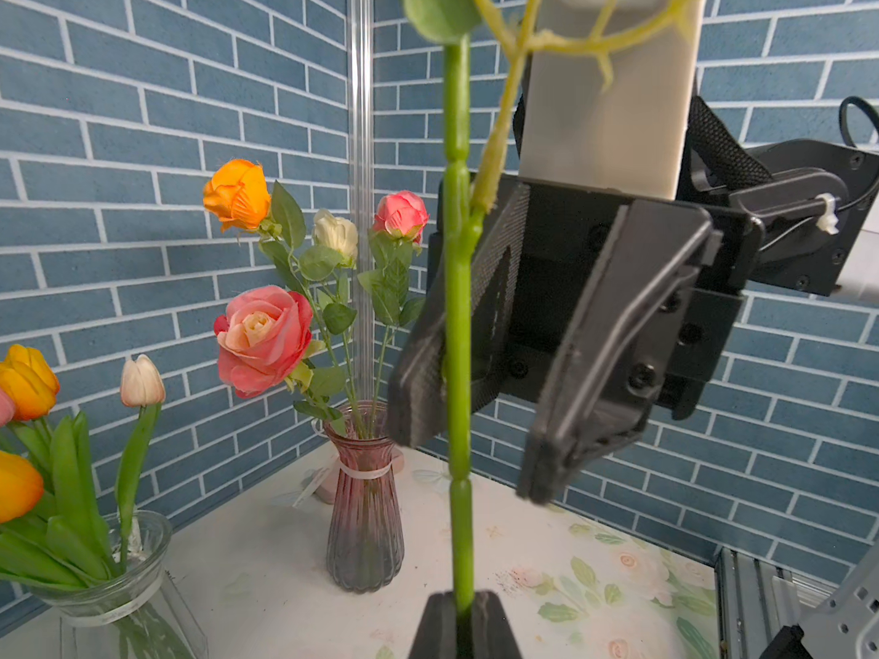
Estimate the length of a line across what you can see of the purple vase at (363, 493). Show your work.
Real size: about 22.7 cm
Edges: (362, 403), (366, 591)
Size in pixels = sqrt((366 - 362)^2 + (591 - 403)^2) = 188 px
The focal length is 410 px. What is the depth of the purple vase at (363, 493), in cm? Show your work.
Depth = focal length * real size / size in pixels = 410 * 22.7 / 188 = 49.5 cm
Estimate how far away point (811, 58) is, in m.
0.469
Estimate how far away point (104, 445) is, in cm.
52.7
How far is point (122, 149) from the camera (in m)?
0.474
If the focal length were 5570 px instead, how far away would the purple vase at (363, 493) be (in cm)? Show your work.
Depth = focal length * real size / size in pixels = 5570 * 22.7 / 188 = 672.5 cm
